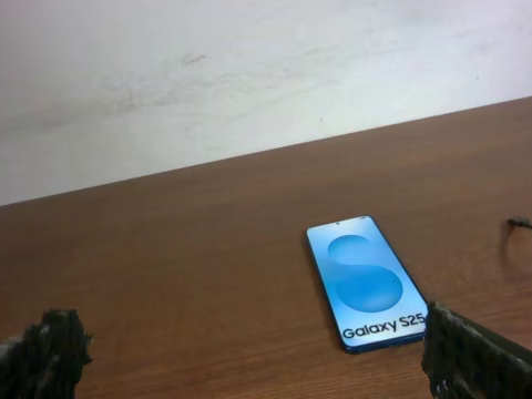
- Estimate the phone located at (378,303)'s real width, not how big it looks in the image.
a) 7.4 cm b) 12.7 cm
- a) 7.4 cm
